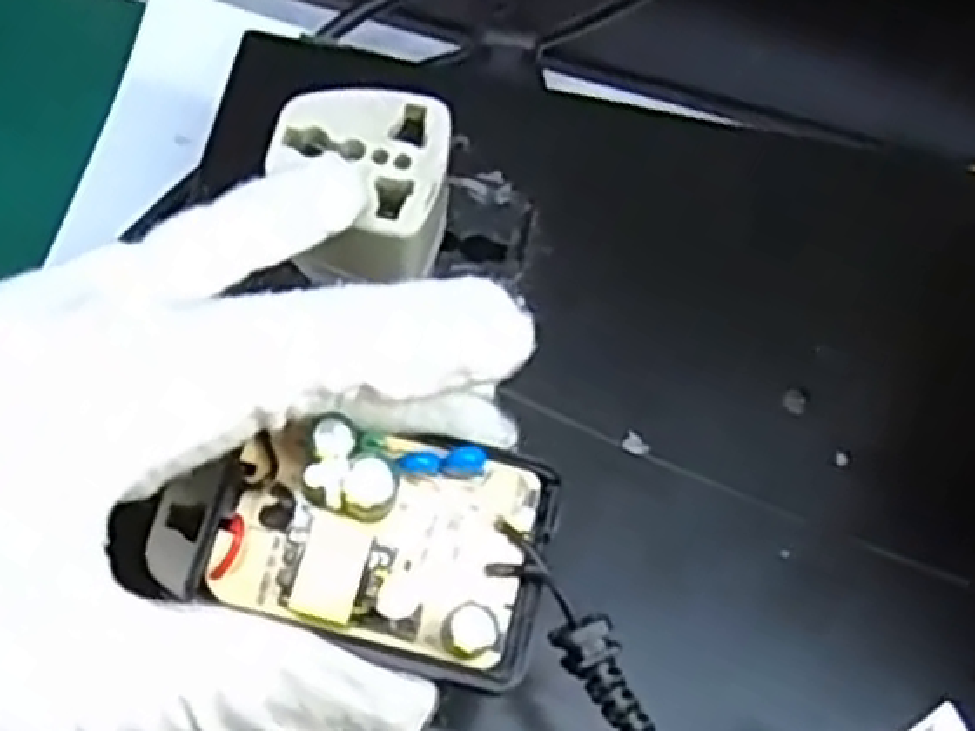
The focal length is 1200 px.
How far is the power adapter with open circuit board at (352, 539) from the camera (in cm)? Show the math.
Edges: (162, 494), (539, 595)
Real size ≈ 6.5 cm
Size in the image = √((539 - 162)² + (595 - 494)²) = 390 px
Depth = focal length · real size / size in the image = 1200 · 6.5 / 390 = 20.0 cm
